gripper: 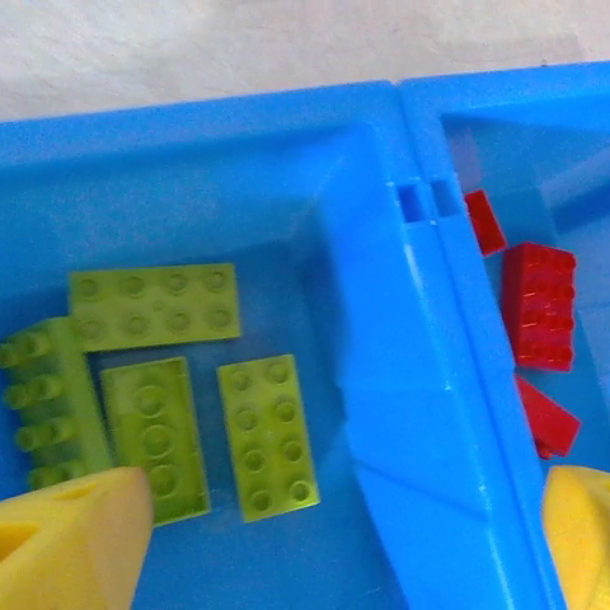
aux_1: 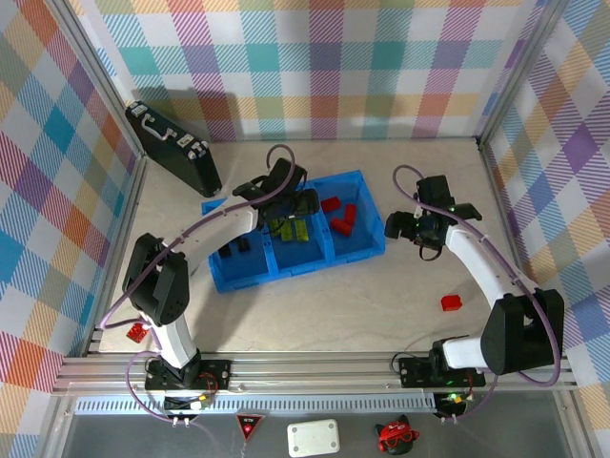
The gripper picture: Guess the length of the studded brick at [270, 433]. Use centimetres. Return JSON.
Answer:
{"answer_cm": 6.3}
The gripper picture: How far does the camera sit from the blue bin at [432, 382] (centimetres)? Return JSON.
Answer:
{"answer_cm": 14.6}
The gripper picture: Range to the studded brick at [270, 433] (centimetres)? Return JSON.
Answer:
{"answer_cm": 20.8}
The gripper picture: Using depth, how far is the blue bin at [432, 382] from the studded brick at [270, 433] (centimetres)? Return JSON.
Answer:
{"answer_cm": 8.9}
